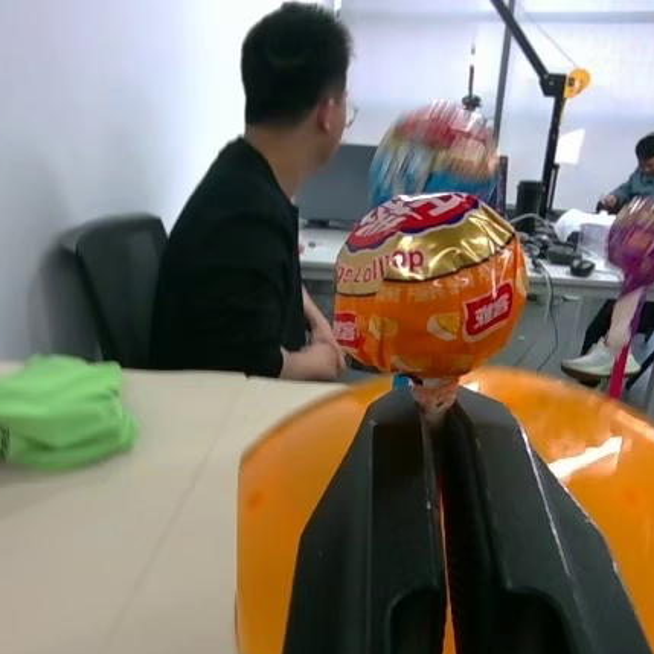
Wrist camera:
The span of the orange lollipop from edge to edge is 1 inch.
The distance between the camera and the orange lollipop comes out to 3 inches.
